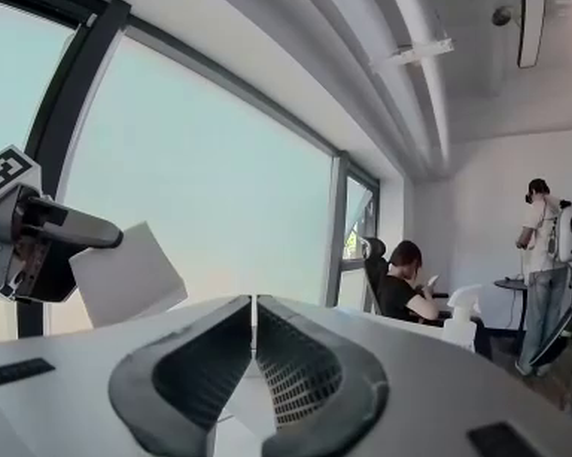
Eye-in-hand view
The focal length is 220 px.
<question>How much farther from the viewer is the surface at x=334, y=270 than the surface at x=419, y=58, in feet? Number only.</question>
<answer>2.7</answer>
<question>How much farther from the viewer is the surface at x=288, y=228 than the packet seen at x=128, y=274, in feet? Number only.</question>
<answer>3.9</answer>
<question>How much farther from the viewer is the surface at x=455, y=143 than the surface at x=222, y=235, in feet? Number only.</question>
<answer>5.5</answer>
